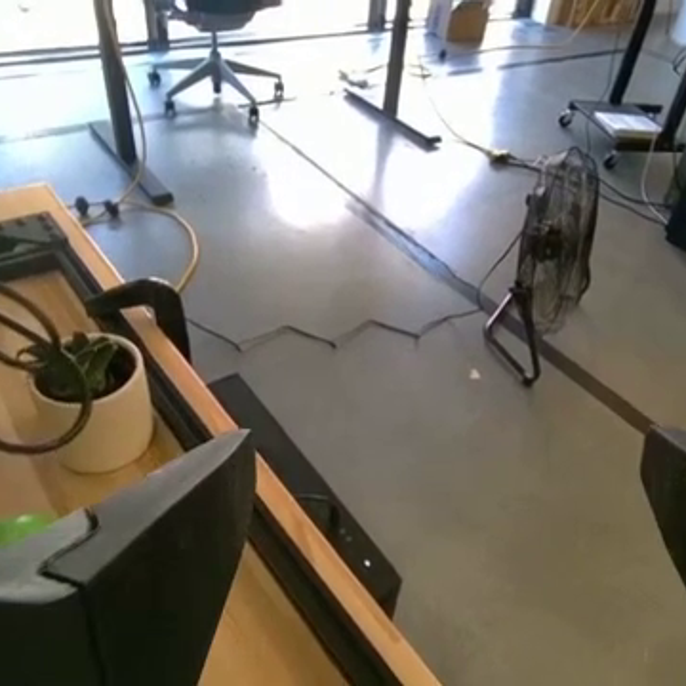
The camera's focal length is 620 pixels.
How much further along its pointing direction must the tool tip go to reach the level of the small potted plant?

~29.2 centimetres.

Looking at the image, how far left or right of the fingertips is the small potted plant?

21.9 centimetres left.

